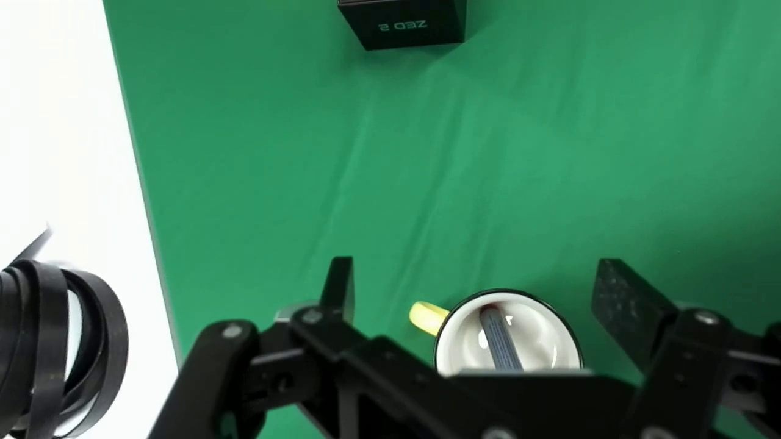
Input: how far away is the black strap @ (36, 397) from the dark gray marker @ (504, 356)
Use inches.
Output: 18.0 inches
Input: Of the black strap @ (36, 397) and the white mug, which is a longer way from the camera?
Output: The black strap
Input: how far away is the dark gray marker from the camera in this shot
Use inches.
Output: 12.3 inches
